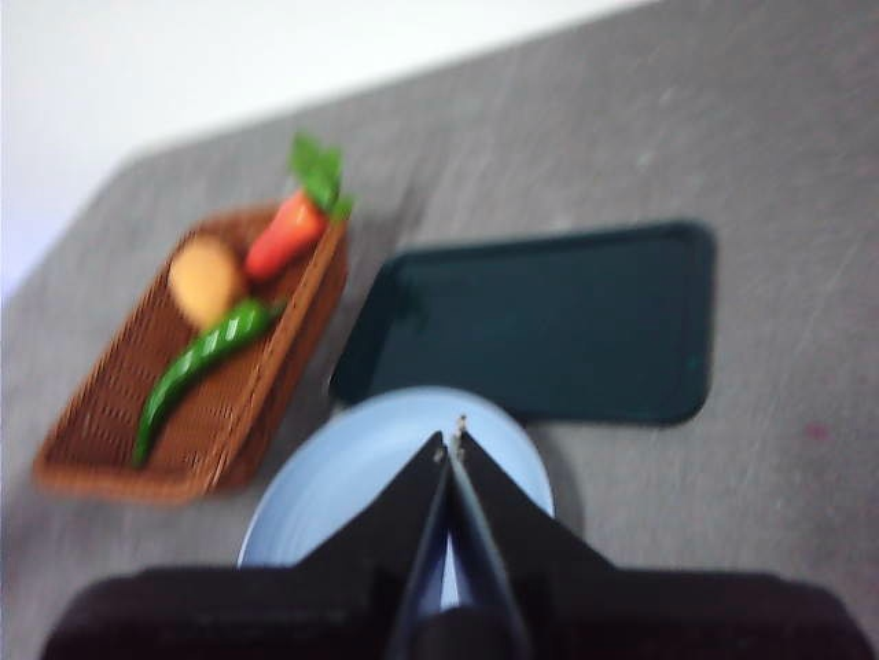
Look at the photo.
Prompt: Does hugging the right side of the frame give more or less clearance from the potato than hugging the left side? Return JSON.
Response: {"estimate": "more"}

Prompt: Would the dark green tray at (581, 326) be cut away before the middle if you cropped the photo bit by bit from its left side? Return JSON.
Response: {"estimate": "no"}

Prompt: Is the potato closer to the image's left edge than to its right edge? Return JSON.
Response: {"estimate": "yes"}

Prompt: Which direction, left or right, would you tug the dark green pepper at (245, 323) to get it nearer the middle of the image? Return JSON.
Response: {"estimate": "right"}

